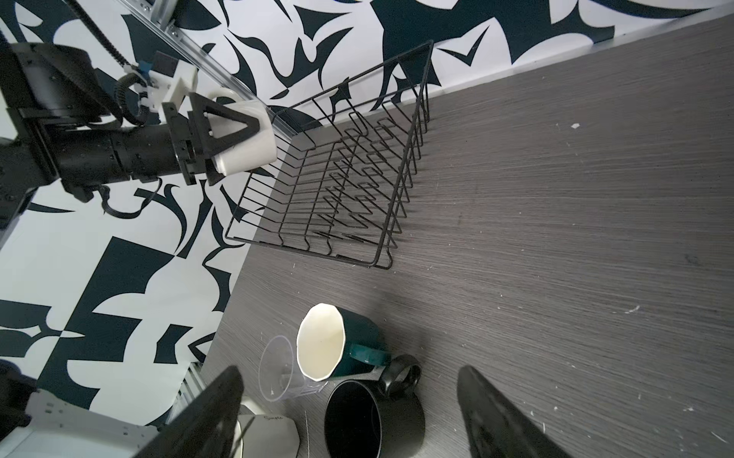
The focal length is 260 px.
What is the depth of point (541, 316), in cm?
28.0
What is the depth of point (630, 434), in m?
0.215
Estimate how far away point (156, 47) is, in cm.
61.2
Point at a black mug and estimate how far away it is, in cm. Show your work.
Location: (358, 437)
Edges: (327, 406), (421, 406)
Size in pixels = 421 - 327 = 94 px
Real size ≈ 11.5 cm
Distance from the camera = focal length * real size / size in pixels = 260 * 11.5 / 94 = 31.8 cm
